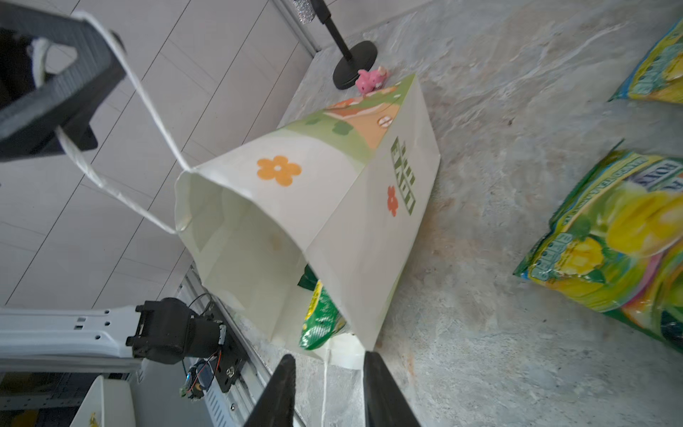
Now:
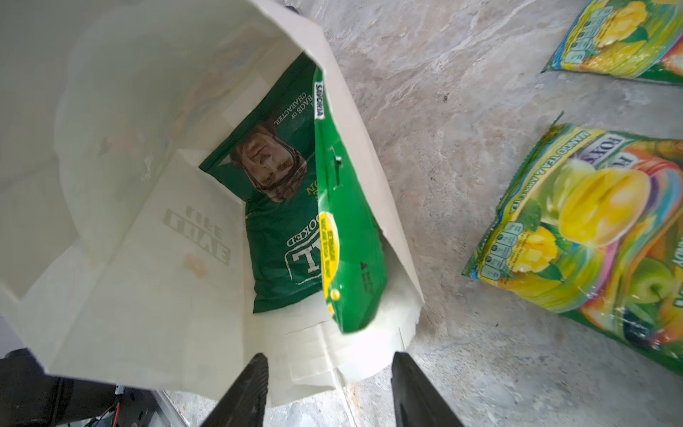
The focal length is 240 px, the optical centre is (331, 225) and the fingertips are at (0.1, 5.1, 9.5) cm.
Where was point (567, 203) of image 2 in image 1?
[617, 218]
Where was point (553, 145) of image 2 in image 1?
[610, 168]
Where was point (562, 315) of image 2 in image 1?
[607, 315]
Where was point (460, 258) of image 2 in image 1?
[514, 262]
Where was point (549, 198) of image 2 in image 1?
[599, 214]
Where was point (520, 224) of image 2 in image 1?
[570, 235]
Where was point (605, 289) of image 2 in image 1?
[645, 293]
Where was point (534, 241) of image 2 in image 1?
[581, 249]
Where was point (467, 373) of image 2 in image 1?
[513, 357]
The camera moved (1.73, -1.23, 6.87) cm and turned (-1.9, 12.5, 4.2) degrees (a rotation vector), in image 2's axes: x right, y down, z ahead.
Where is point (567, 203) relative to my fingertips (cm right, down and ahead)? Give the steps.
Match in image 1: (617, 218)
Lens distortion: small
With the camera's turn undone = (617, 218) rotated by (1.9, -12.5, -4.2) degrees = (514, 197)
Parallax in x = 514 - 567 = -53 px
Pixels from centre = 514 - 331 = 183 px
Depth = (focal length * move right - pixels from centre * move ahead) / parallax = (240 * 1.73 - 183 * 6.87) / (-53) = (415.2 - 1257.21) / (-53) = -842.01 / (-53) = 15.9 cm
Right of the camera = (x - centre x) * depth / focal length = (567 - 331) * 15.9 / 240 = 15.6 cm
Down from the camera = (y - centre y) * depth / focal length = (203 - 225) * 15.9 / 240 = -1.5 cm
From the fingertips = (right, down, depth) - fingertips = (15.6, -1.5, 15.9) - (0.1, 5.1, 9.5) = (15.5, -6.6, 6.4) cm
Between the fingers? no
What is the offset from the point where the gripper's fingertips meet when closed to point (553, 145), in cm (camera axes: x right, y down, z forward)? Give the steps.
Match in image 1: (610, 168)
Lens distortion: small
With the camera's turn undone = (610, 168) rotated by (1.9, -12.5, -4.2) degrees = (508, 156)
Parallax in x = 508 - 553 = -45 px
Pixels from centre = 508 - 331 = 177 px
Depth = (focal length * move right - pixels from centre * move ahead) / parallax = (240 * 1.73 - 177 * 6.87) / (-45) = (415.2 - 1215.99) / (-45) = -800.79 / (-45) = 17.8 cm
Right of the camera ~ 16.5 cm
Down from the camera ~ -5.6 cm
From the fingertips = (right, down, depth) - fingertips = (16.5, -5.6, 17.8) - (0.1, 5.1, 9.5) = (16.4, -10.7, 8.3) cm
Between the fingers? no
